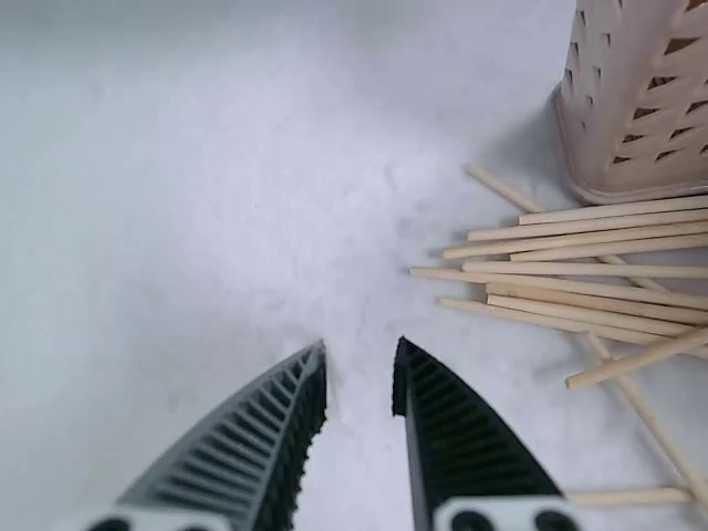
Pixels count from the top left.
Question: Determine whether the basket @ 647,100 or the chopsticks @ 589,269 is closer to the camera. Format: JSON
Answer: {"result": "basket"}

